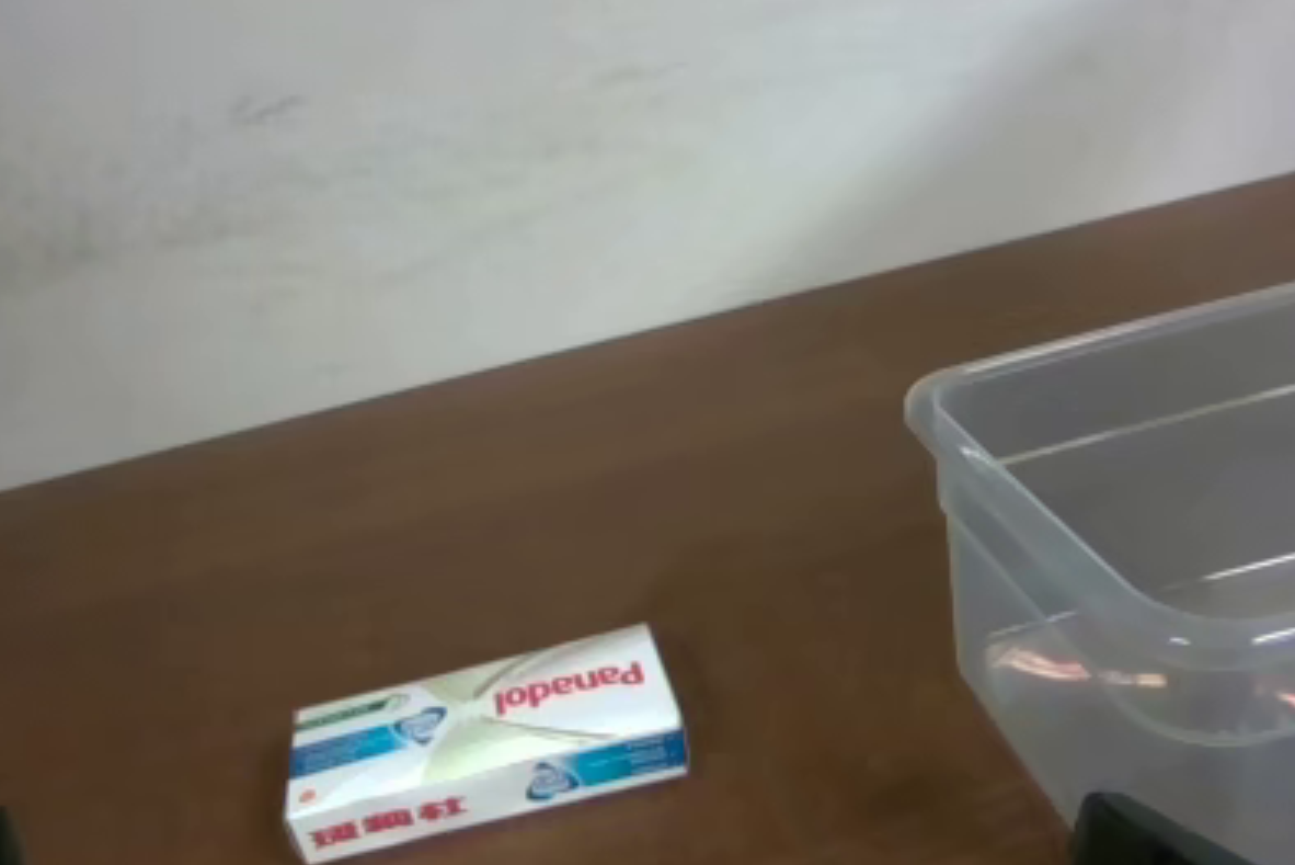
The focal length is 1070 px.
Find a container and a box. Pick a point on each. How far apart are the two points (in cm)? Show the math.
Container: pixel (1270, 481), depth ≈ 33.2 cm
Box: pixel (527, 735), depth ≈ 32.6 cm
Gap across the image ≈ 24.5 cm
Depth gap = 33.2 − 32.6 = 0.6 cm
Total distance = √(gap across the image² + depth gap²) = √(24.5² + 0.6²) = 24.5 cm
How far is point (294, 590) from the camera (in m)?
0.476
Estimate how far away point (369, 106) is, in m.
0.566
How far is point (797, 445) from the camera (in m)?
0.490
